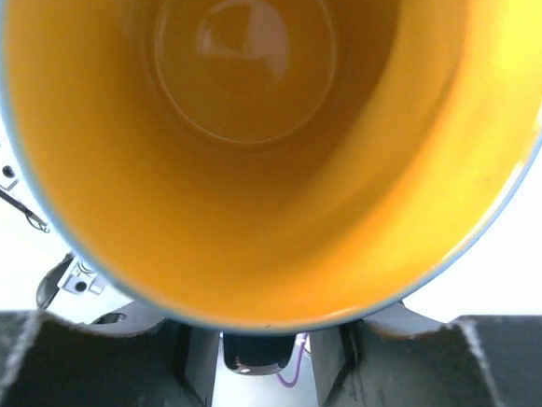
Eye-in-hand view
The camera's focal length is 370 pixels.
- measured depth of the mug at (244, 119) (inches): 6
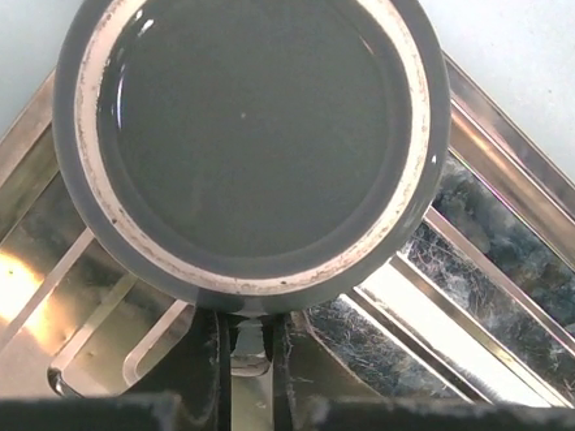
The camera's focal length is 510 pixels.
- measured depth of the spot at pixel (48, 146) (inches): 7
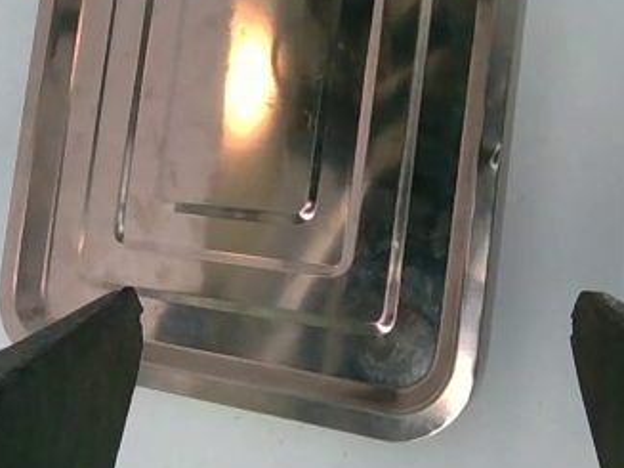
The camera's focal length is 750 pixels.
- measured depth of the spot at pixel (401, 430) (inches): 12
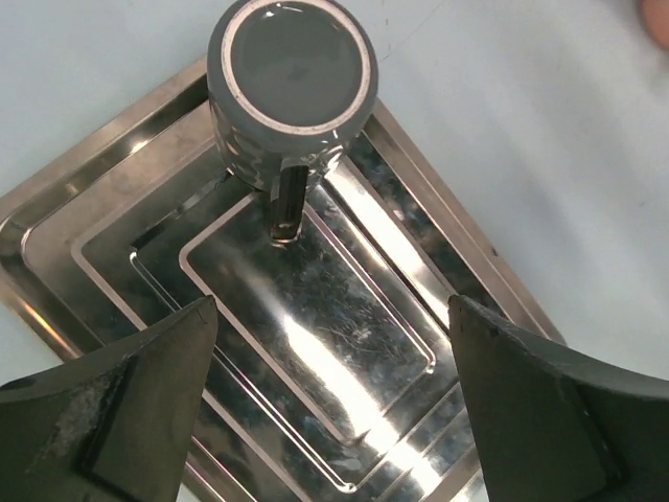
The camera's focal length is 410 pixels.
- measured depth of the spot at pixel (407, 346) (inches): 11
